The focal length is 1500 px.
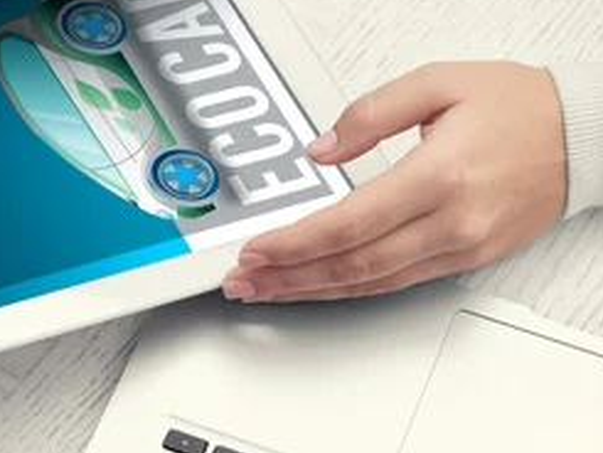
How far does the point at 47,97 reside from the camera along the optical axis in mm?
718

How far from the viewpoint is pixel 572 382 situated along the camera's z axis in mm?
712

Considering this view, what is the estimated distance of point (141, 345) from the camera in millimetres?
699

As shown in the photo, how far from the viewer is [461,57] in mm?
807

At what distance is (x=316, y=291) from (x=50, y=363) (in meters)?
0.13

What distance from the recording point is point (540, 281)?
2.47ft

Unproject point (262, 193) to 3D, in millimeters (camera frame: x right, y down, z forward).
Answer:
(-19, -16, 711)

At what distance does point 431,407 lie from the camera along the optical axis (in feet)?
2.29

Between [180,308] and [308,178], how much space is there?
3.4 inches

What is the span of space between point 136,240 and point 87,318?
0.15 feet

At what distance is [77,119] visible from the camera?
71 cm

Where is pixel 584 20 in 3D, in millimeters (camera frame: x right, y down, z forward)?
(150, -110, 828)

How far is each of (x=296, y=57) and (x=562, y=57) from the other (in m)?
0.15

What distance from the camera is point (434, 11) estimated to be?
821 mm

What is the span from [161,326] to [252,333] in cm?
4

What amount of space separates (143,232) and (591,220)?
24 cm

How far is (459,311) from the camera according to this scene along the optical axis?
28.7 inches

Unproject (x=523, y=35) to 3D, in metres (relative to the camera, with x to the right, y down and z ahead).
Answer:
(0.12, -0.10, 0.82)
